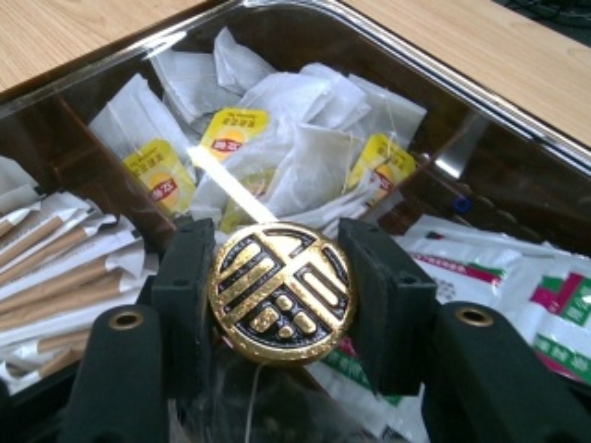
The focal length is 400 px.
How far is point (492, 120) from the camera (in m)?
0.159
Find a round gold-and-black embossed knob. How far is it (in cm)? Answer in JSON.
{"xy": [283, 299], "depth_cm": 8.0}
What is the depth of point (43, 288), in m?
0.134
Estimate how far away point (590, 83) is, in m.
0.263
